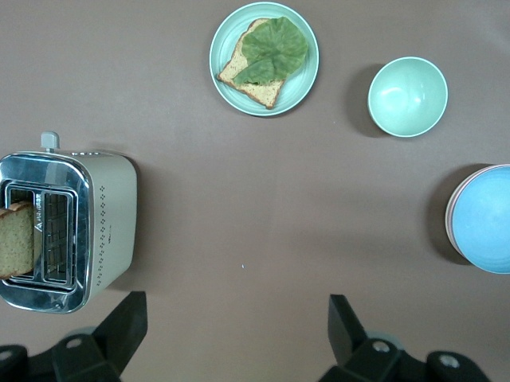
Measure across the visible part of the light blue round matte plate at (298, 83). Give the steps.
True span ≈ 19.8 cm
Edge pixels: (209, 59), (318, 59)
Span in pixels = 318 - 209 = 109 px
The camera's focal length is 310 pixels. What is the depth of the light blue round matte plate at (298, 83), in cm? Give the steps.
Depth = focal length × true span / span in pixels = 310 × 19.8 / 109 = 56.3 cm
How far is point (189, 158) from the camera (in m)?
0.611
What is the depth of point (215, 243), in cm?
63.2
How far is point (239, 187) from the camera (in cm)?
61.4
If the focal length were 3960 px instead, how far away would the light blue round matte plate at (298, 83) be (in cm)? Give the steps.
Depth = focal length × true span / span in pixels = 3960 × 19.8 / 109 = 719.3 cm
